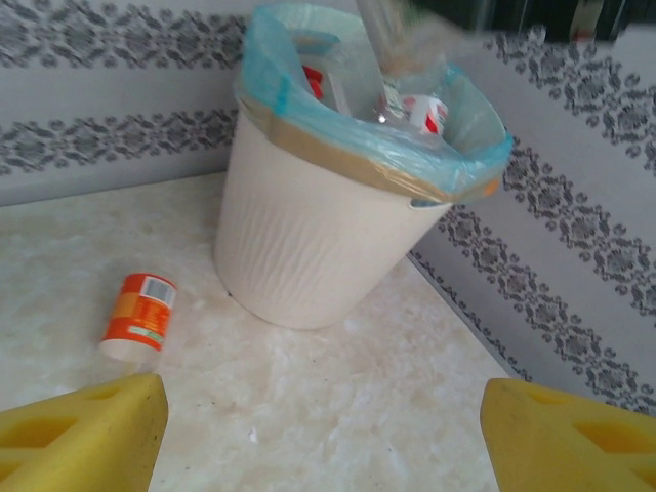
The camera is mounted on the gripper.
Q1. So how far away from us is pixel x=242, y=404 in this picture? In mm, please. No need to be exact.
A1. 433 millimetres

Q2. Tell me the distance from the viewpoint to pixel x=290, y=313. In mm, please. No need to be exact.
A2. 485 millimetres

Q3. For pixel x=172, y=426 and pixel x=622, y=328, whose distance to the camera is larger?
A3. pixel x=622, y=328

Q4. Of pixel x=445, y=448 and pixel x=333, y=136, which lies nearer to the camera?
A4. pixel x=333, y=136

Q5. Give an estimate of the distance between pixel x=622, y=328 and pixel x=172, y=426. In mm, please. No need to be exact.
A5. 576 millimetres

